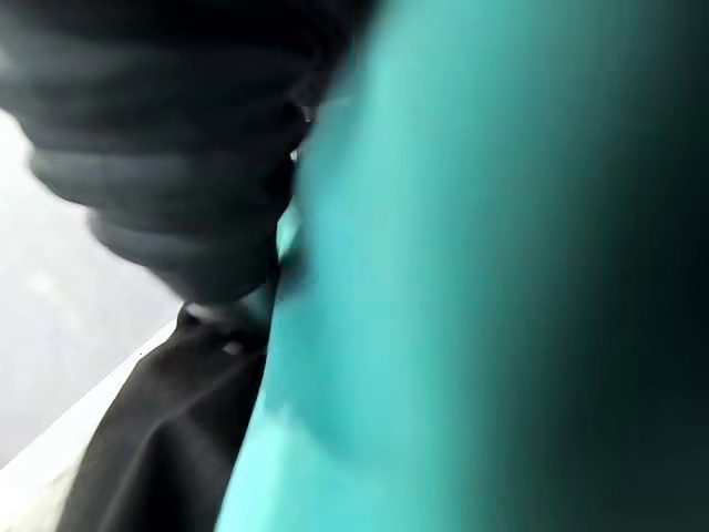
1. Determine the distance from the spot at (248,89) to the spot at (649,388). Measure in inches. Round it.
5 in
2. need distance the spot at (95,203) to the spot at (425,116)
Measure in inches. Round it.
4 in
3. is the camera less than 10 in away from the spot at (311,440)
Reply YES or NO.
YES
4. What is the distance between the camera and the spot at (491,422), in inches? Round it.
4 in
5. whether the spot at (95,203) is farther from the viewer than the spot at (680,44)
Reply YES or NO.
YES
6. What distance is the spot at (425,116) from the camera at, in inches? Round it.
4 in
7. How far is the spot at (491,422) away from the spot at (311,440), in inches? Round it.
2 in
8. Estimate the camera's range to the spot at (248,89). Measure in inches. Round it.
4 in
